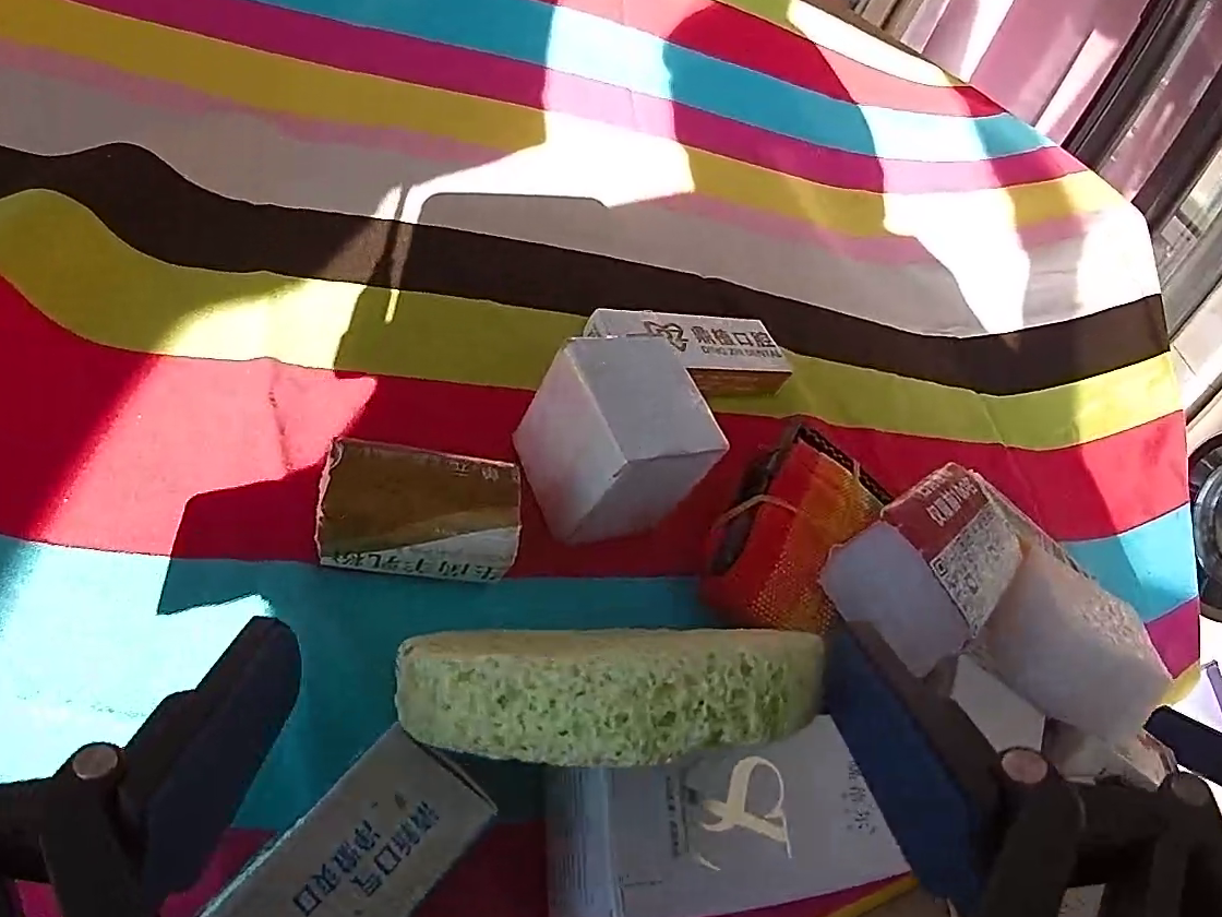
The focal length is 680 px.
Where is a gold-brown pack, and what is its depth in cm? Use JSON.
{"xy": [422, 517], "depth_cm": 14.4}
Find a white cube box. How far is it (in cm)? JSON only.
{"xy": [624, 452], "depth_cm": 15.3}
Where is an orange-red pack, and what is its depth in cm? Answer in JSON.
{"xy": [788, 545], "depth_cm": 16.1}
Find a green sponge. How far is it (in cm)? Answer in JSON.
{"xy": [608, 694], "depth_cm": 8.6}
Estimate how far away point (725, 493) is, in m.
0.215
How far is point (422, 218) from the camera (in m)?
0.260
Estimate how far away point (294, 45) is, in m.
0.291
